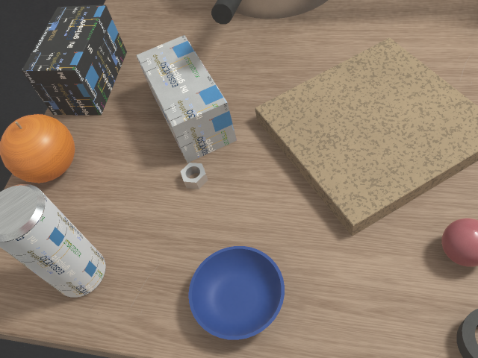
The Euclidean distance from the bowl seen at 236,292 to the box seen at 76,60 measures 33.0 cm.
The camera sees the can seen at 48,242 at a depth of 37.7 cm.
The camera is separated from the box seen at 76,60 by 54.3 cm.
Measured in 3D, the distance from the can seen at 48,242 to point 22,94 is 194.6 cm.
The distance from the camera to the bowl seen at 236,292 comes out to 43.4 cm.
The distance between the lens and point 338,19 is 63.5 cm.
Point 423,178 appears at a camera distance of 45.0 cm.
The distance from point 338,19 to point 423,178 is 29.2 cm.
